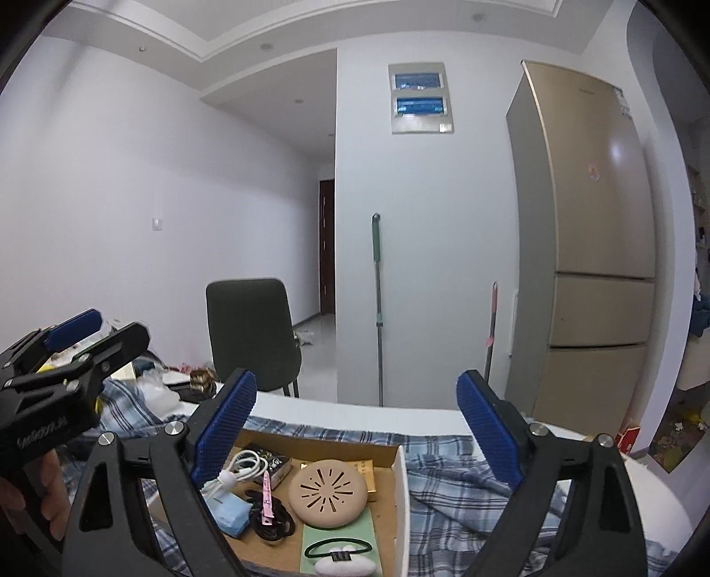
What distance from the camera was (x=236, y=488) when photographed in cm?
24.1

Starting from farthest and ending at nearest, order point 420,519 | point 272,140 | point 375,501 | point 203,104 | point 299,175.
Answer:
point 299,175
point 272,140
point 203,104
point 375,501
point 420,519

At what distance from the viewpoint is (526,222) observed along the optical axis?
3.310 feet

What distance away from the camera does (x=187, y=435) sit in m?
0.071

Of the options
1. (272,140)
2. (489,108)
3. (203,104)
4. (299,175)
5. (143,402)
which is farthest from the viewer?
(299,175)

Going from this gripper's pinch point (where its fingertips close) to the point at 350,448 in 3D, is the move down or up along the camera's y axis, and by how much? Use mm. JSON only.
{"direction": "down", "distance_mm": 150}

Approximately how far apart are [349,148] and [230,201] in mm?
1478

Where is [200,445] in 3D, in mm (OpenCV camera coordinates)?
(-49, 48, 68)

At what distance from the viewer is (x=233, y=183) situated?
2.285 metres

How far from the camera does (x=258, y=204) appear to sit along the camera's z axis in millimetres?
2726

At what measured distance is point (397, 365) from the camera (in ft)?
4.658

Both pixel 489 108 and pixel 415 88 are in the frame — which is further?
pixel 415 88

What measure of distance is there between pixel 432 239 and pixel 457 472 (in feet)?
3.831

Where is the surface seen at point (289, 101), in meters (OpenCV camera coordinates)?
(-0.601, -1.818, 2.020)

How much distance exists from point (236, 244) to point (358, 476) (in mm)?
2575

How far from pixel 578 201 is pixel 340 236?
44.68 inches

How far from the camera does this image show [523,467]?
6.2 cm

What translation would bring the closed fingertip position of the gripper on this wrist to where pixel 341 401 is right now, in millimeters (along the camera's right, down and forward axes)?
(-73, 592, 1424)

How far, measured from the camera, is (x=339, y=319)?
148.0 cm

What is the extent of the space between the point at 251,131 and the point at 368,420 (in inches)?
118.21

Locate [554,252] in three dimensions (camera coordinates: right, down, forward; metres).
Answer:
(0.669, -0.145, 0.723)

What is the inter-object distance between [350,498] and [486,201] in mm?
1337

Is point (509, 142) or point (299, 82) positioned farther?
point (299, 82)

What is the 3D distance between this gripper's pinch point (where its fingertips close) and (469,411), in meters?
0.057

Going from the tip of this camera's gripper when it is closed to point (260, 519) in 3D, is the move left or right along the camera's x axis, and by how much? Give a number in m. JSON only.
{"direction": "left", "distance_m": 0.088}

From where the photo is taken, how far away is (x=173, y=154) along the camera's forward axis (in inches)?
60.40

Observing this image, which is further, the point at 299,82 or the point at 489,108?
the point at 299,82
